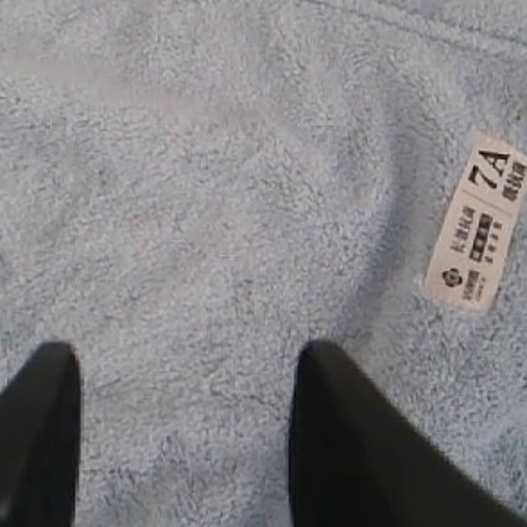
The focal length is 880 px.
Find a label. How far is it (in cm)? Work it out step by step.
Position in the image: (466, 269)
Edge pixels: (454, 305), (508, 143)
Span in pixels = √((508 - 454)² + (305 - 143)²) = 171 px
True span ≈ 5.4 cm
Depth = focal length · true span / span in pixels = 880 · 5.4 / 171 = 27.8 cm
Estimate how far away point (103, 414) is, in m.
0.261
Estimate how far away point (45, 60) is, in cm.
30.0
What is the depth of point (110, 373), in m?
0.265
